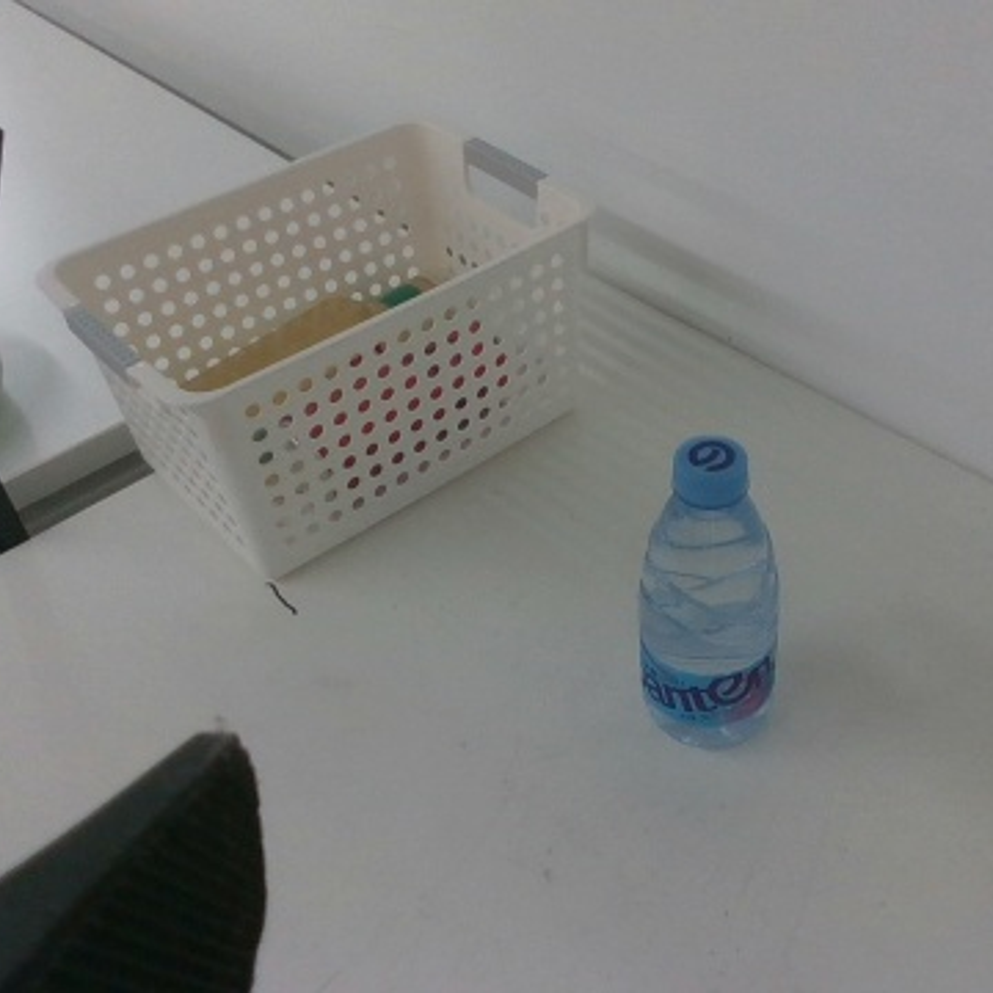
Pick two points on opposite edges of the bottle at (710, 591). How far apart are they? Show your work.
True size ≈ 5.9 cm
Endpoints: (641, 591), (776, 591)
Apparent size = 776 − 641 = 135 px
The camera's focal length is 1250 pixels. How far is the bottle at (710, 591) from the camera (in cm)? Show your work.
Distance from the camera = focal length × true size / apparent size = 1250 × 5.9 / 135 = 54.6 cm
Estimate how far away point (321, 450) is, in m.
0.657
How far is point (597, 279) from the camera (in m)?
0.927
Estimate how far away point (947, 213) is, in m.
0.673
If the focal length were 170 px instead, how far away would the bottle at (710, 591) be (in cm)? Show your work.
Distance from the camera = focal length × true size / apparent size = 170 × 5.9 / 135 = 7.4 cm
